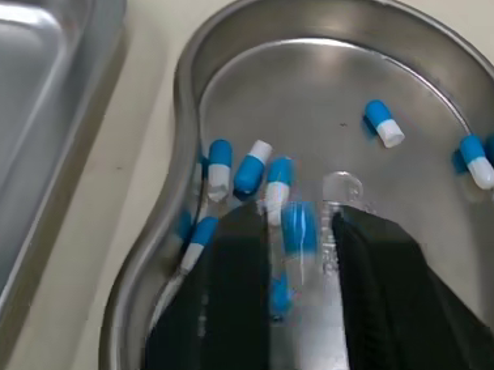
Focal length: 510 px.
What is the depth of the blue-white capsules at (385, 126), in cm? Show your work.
Real size ≈ 1.8 cm
Edge pixels: (370, 103), (397, 144)
Size in the image = √((397 - 370)² + (144 - 103)²) = 49 px
Depth = focal length · real size / size in the image = 510 · 1.8 / 49 = 18.7 cm
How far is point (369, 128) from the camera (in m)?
0.187
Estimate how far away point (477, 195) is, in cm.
16.6
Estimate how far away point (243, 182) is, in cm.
15.7
